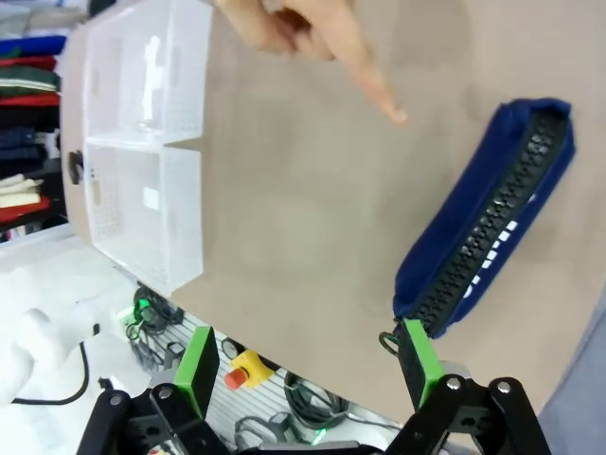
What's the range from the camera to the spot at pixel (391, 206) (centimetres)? approximately 32.8 centimetres
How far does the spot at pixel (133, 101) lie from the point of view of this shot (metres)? approximately 0.541 metres
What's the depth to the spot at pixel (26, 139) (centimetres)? approximately 138.3 centimetres
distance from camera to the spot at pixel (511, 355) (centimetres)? approximately 28.5 centimetres
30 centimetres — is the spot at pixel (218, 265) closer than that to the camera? nope
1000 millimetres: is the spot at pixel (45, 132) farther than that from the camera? yep
